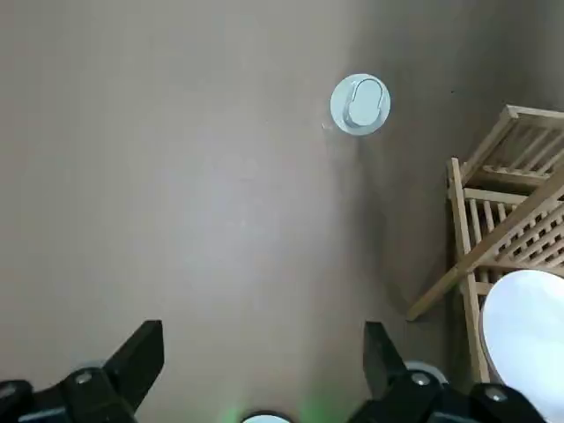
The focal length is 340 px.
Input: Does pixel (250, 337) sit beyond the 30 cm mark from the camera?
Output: yes
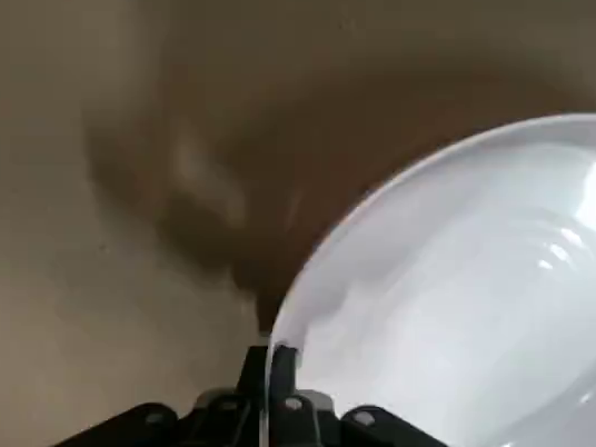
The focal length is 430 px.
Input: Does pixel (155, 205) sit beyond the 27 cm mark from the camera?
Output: no
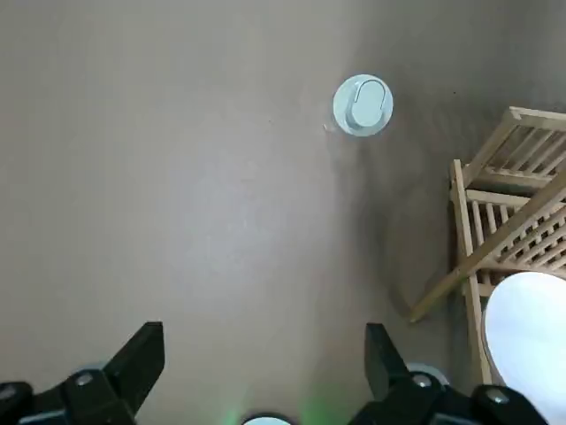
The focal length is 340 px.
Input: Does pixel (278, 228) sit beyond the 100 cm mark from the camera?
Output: no
